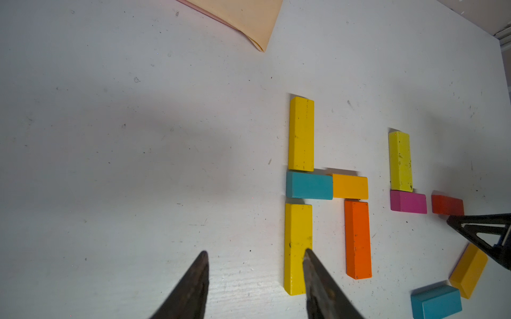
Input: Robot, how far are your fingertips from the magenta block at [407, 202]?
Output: 292 mm
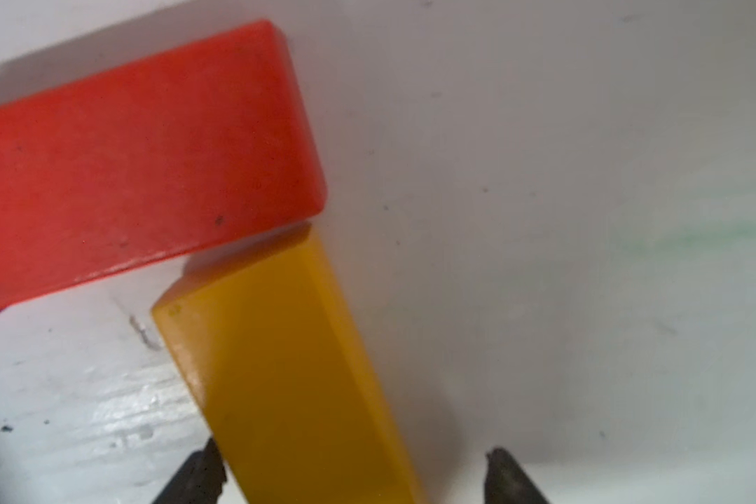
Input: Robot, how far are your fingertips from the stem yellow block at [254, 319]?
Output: 42 mm
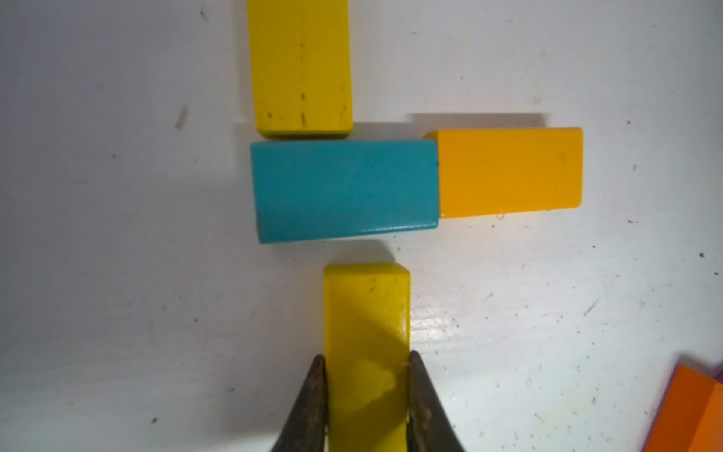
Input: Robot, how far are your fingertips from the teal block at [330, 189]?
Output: 63 mm
